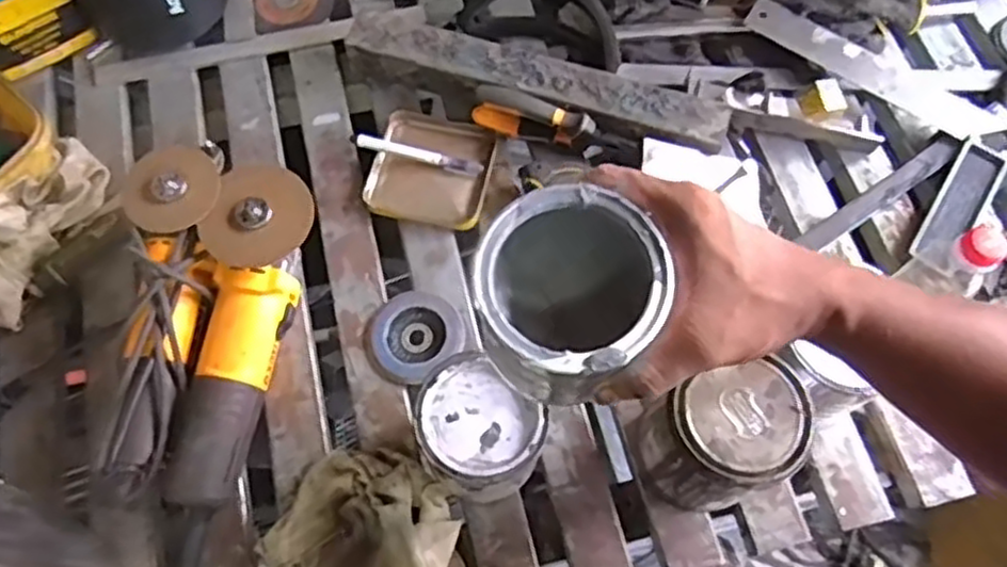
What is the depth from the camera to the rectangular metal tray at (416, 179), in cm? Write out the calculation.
Opposite edges: (374, 158), (488, 184)
Actual size across the line of sight ≈ 11.9 cm
Size in the image = √((488 − 374)² + (184 − 158)²) = 117 px
Focal length ≈ 770 px
Distance = focal length × actual size / size in the image = 770 × 11.9 / 117 = 78.3 cm
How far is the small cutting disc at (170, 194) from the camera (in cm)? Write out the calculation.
Opposite edges: (121, 189), (220, 189)
Actual size across the line of sight ≈ 8.6 cm
Size in the image = 220 − 121 = 99 px
Distance = focal length × actual size / size in the image = 770 × 8.6 / 99 = 66.9 cm
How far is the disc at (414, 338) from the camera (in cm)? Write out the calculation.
Opposite edges: (374, 368), (452, 306)
Actual size across the line of sight ≈ 9.3 cm
Size in the image = √((452 − 374)² + (368 − 306)²) = 100 px
Distance = focal length × actual size / size in the image = 770 × 9.3 / 100 = 71.6 cm
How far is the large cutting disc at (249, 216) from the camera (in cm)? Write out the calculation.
Opposite edges: (197, 224), (313, 223)
Actual size across the line of sight ≈ 10.0 cm
Size in the image = √((313 − 197)² + (224 − 223)²) = 116 px
Distance = focal length × actual size / size in the image = 770 × 10.0 / 116 = 66.4 cm
